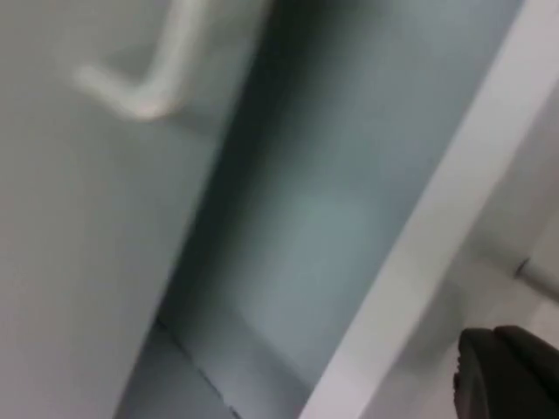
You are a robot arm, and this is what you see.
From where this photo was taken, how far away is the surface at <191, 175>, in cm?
about 13.8 cm

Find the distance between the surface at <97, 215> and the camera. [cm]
about 12.5 cm

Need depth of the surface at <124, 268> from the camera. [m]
about 0.136 m

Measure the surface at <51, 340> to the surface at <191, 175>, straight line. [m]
about 0.053 m

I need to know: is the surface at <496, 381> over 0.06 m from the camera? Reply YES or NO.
YES

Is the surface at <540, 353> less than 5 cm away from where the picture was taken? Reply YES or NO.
NO

